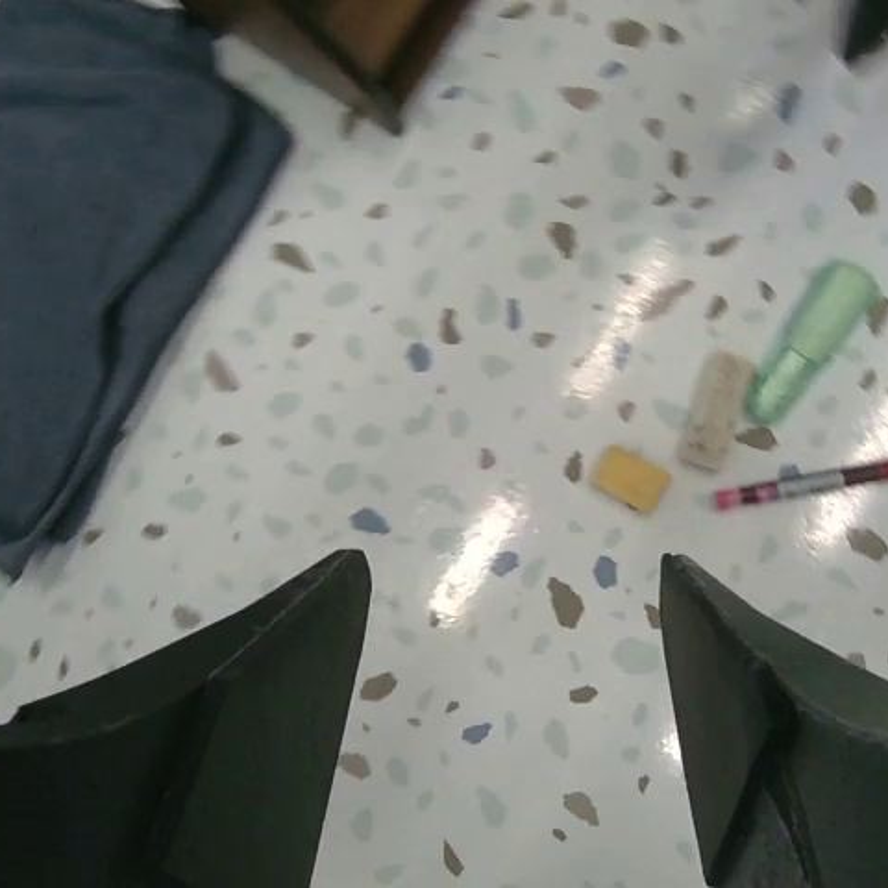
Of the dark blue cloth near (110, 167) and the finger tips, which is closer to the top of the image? the dark blue cloth near (110, 167)
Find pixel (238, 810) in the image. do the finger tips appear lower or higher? higher
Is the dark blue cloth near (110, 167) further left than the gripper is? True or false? true
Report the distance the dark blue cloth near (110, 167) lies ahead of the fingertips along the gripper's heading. roughly 29.3 cm
